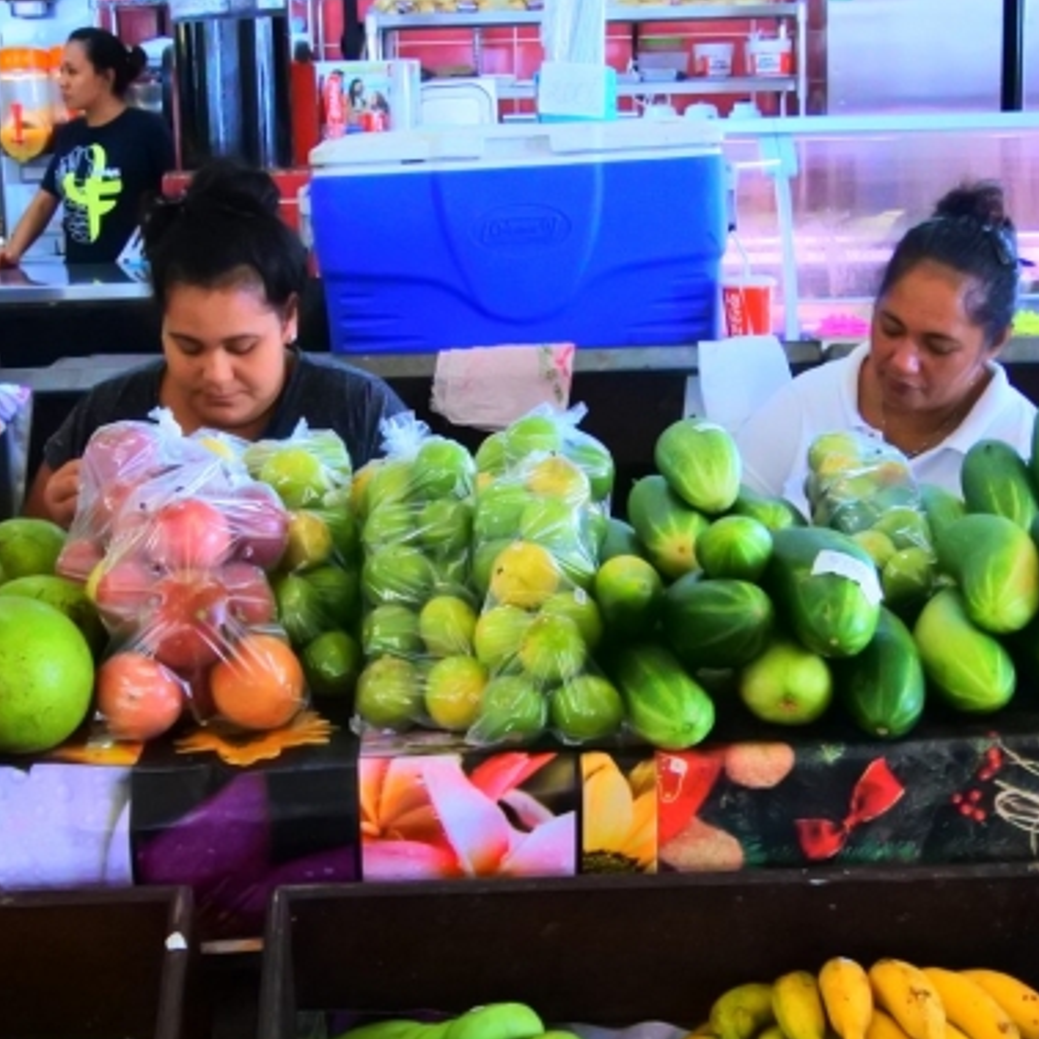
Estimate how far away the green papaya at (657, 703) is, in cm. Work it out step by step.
Edges: (618, 654), (700, 743)
Real span ≈ 11.3 cm
Span in the image = √((700 - 618)² + (743 - 654)²) = 121 px
Focal length ≈ 1790 px
Distance = focal length · real span / span in the image = 1790 · 11.3 / 121 = 167.2 cm
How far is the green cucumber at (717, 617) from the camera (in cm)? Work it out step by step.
Edges: (659, 622), (774, 622)
Real span ≈ 10.6 cm
Span in the image = 774 - 659 = 115 px
Distance = focal length · real span / span in the image = 1790 · 10.6 / 115 = 165.0 cm
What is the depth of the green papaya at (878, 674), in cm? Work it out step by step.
Edges: (880, 610), (901, 736)
Real span ≈ 11.9 cm
Span in the image = √((901 - 880)² + (736 - 610)²) = 128 px
Distance = focal length · real span / span in the image = 1790 · 11.9 / 128 = 166.4 cm
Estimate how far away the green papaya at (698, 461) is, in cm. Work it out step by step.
Edges: (698, 418), (698, 512)
Real span ≈ 9.6 cm
Span in the image = 512 - 418 = 94 px
Distance = focal length · real span / span in the image = 1790 · 9.6 / 94 = 182.8 cm
